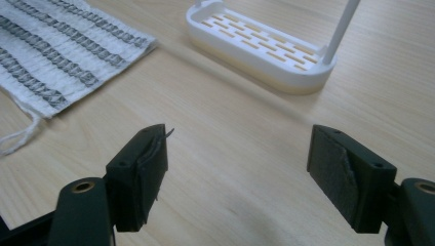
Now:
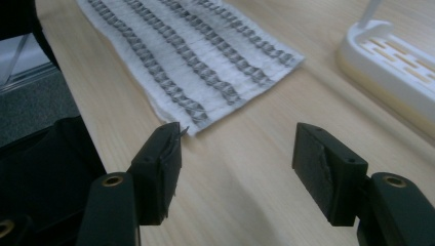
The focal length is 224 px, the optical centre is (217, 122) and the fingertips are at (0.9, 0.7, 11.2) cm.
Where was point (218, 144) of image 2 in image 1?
[79, 120]
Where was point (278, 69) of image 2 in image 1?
[133, 51]
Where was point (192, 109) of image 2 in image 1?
[50, 95]
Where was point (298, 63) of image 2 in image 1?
[149, 43]
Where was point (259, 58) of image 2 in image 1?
[119, 47]
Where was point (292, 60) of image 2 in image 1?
[146, 42]
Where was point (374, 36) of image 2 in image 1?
[214, 12]
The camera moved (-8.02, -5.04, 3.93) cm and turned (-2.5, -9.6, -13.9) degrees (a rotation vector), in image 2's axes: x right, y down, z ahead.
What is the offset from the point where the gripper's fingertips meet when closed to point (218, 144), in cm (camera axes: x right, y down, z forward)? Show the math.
Match in image 1: (79, 120)
Lens distortion: small
Corrected for the turn = (79, 120) rotated by (2.5, 9.6, 13.9) degrees = (131, 85)
Shift in x = 131 - 218 = -87 px
Pixels from centre = 131 - 217 = -86 px
Depth = (focal length · move right - pixels from centre · move ahead) / shift = (224 · (-8.02) - (-86) · 3.93) / (-87) = (-1796.48 - (-337.98)) / (-87) = -1458.5 / (-87) = 16.8 cm
Right of the camera = (x - centre x) · depth / focal length = (218 - 217) · 16.8 / 224 = 0.1 cm
Down from the camera = (y - centre y) · depth / focal length = (144 - 122) · 16.8 / 224 = 1.7 cm
From the fingertips = (right, down, depth) - fingertips = (0.1, 1.7, 16.8) - (0.9, 0.7, 11.2) = (-0.8, 1.0, 5.6) cm
Would the fingertips close on that exact spot? no
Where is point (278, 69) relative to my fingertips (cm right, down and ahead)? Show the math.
Match in image 1: (133, 51)
Lens distortion: small
Corrected for the turn = (133, 51) rotated by (2.5, 9.6, 13.9) degrees = (192, 30)
Shift in x = 192 - 278 = -86 px
Pixels from centre = 192 - 217 = -25 px
Depth = (focal length · move right - pixels from centre · move ahead) / shift = (224 · (-8.02) - (-25) · 3.93) / (-86) = (-1796.48 - (-98.25)) / (-86) = -1698.23 / (-86) = 19.7 cm
Right of the camera ≈ 5.5 cm
Down from the camera ≈ -4.8 cm
From the fingertips = (right, down, depth) - fingertips = (5.5, -4.8, 19.7) - (0.9, 0.7, 11.2) = (4.6, -5.5, 8.5) cm
Would the fingertips close on that exact spot? no
